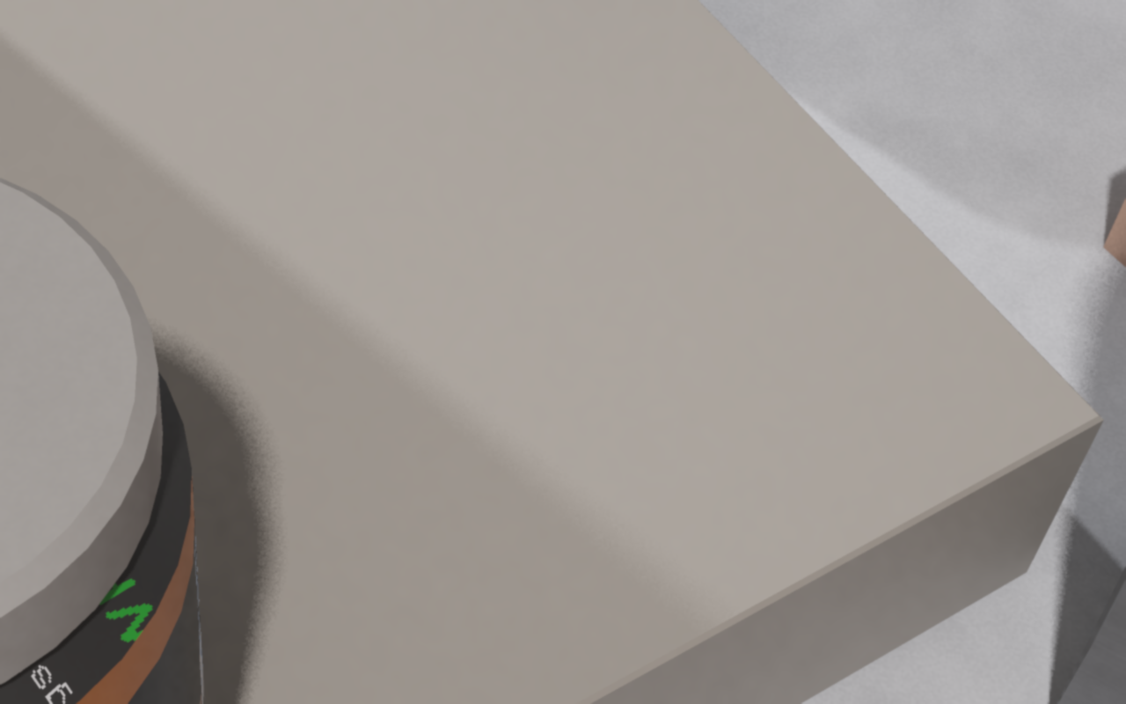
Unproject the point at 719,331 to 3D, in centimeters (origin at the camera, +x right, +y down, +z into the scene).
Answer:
(2.6, -0.3, 36.0)

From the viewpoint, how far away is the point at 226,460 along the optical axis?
333 mm

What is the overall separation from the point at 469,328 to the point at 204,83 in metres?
0.072

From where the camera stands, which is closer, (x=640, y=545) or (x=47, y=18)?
(x=640, y=545)

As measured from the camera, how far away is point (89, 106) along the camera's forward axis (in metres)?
0.377

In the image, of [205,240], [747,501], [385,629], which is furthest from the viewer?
[205,240]

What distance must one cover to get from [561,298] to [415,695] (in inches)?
3.16

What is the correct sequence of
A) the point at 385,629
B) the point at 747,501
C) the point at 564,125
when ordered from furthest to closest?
the point at 564,125, the point at 747,501, the point at 385,629

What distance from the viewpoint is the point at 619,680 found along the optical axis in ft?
1.038

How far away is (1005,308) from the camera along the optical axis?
436 mm

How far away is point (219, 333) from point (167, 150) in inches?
1.66

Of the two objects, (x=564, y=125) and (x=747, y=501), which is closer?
(x=747, y=501)

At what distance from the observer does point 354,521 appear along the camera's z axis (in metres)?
0.329

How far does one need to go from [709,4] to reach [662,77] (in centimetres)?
9.3

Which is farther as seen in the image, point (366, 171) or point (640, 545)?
point (366, 171)

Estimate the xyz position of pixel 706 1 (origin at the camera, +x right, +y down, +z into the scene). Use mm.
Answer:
(33, -80, 485)

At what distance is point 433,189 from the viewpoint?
37.3 cm

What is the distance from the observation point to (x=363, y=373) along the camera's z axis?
34.7 cm

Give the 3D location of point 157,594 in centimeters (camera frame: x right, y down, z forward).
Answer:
(-4.2, 2.5, 22.1)

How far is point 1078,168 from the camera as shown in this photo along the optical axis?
0.464 meters

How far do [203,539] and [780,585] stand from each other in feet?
0.291

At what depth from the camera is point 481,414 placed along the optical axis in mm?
344
